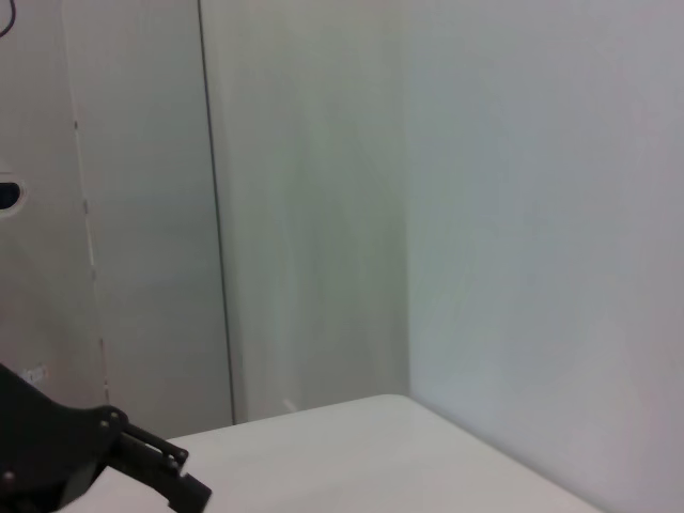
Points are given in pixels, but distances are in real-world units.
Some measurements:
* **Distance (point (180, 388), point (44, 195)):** 48.6 centimetres.
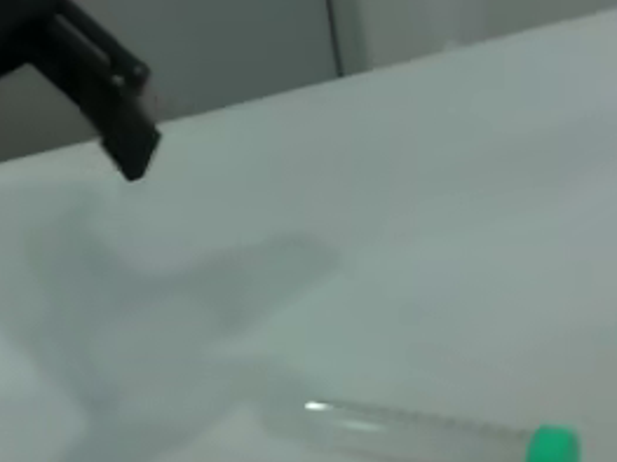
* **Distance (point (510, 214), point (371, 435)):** 16.5 centimetres.
